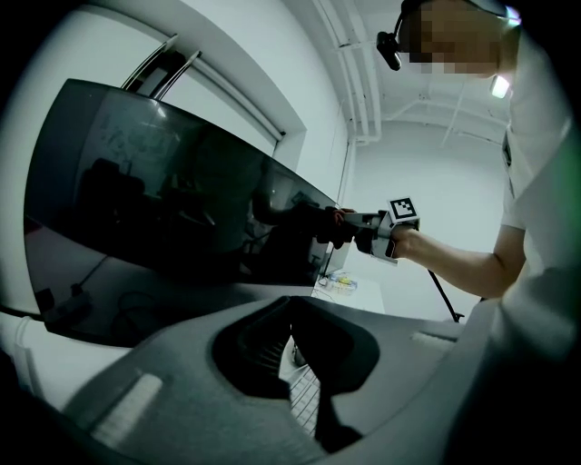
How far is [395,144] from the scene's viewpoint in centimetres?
164.5

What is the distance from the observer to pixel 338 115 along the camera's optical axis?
1.256 metres

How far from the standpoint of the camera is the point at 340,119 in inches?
53.40

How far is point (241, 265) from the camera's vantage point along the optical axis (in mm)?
222

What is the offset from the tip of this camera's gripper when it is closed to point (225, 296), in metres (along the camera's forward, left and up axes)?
(0.101, 0.117, -0.062)

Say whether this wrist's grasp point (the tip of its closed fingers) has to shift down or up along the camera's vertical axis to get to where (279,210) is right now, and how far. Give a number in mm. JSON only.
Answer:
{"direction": "up", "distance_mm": 90}

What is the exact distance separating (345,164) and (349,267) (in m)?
1.458

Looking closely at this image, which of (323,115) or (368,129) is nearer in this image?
(323,115)

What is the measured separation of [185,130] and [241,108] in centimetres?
71.8

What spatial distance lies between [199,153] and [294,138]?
0.853 m

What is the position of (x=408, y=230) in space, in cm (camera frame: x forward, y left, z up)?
(25.2, -27.1, -0.1)

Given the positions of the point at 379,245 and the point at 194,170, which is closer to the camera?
the point at 194,170

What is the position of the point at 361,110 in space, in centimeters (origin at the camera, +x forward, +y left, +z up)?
(127.8, -91.9, 150.7)

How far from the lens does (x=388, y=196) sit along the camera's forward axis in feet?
5.460

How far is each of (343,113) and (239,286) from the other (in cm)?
224.5

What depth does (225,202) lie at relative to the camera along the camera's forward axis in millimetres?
184

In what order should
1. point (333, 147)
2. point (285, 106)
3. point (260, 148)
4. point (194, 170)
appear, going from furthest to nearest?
point (333, 147) → point (260, 148) → point (285, 106) → point (194, 170)

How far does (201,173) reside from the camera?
0.154 m

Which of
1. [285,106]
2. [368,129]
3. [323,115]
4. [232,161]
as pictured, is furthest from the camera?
[368,129]

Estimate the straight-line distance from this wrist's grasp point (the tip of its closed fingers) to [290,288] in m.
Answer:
0.233

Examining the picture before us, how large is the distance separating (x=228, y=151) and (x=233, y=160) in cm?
1.5

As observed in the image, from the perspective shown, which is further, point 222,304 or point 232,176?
point 222,304

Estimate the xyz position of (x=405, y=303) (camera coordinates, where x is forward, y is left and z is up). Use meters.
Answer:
(1.354, -1.536, -0.978)

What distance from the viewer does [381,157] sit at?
1.748 m

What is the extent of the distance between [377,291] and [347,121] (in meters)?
2.228

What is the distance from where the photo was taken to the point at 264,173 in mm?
216

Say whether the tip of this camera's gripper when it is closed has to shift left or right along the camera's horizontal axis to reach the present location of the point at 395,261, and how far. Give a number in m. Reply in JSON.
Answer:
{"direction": "right", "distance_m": 0.226}
